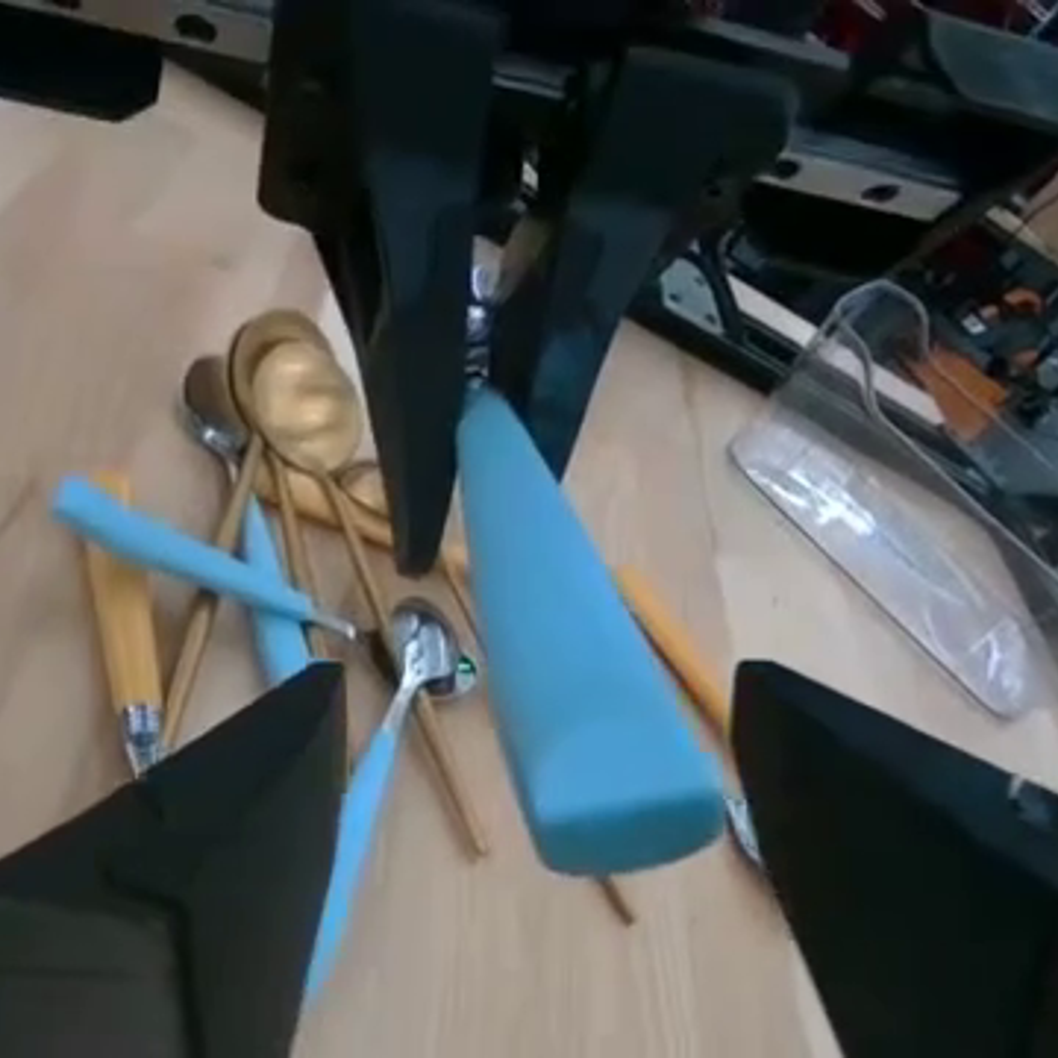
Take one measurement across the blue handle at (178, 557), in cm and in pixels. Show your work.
Actual size ≈ 8.6 cm
Endpoints: (58, 497), (302, 619)
Size in pixels = sqrt((302 - 58)^2 + (619 - 497)^2) = 273 px
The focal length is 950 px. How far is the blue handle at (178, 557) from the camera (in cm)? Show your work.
Distance from the camera = focal length * actual size / size in pixels = 950 * 8.6 / 273 = 29.9 cm
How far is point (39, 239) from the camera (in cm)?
39.4
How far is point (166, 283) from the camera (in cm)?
41.9
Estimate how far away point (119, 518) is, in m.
0.283
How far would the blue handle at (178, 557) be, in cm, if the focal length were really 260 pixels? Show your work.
Distance from the camera = focal length * actual size / size in pixels = 260 * 8.6 / 273 = 8.2 cm
